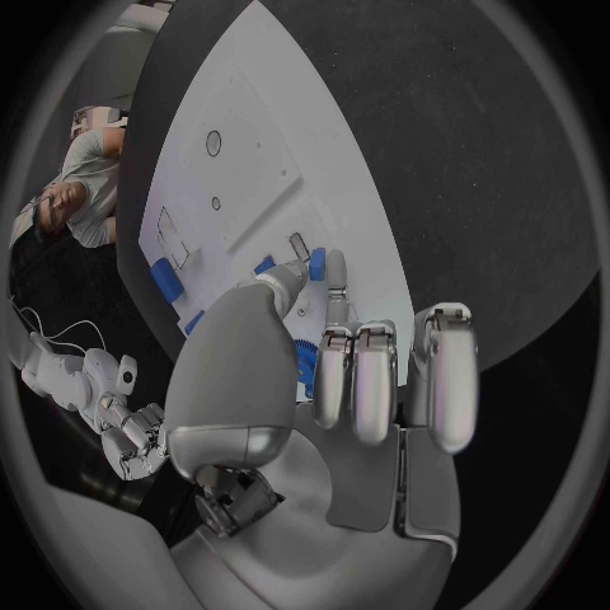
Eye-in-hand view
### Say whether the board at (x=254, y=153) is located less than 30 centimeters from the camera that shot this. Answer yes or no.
yes

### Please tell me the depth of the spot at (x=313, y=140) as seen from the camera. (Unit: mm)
113 millimeters

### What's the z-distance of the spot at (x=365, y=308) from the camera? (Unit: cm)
16.5 centimeters

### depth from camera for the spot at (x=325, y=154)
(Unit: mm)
116 millimeters

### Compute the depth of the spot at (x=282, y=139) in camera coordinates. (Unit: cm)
11.6 centimeters

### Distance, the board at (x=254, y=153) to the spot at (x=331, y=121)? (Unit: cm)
6.7 centimeters

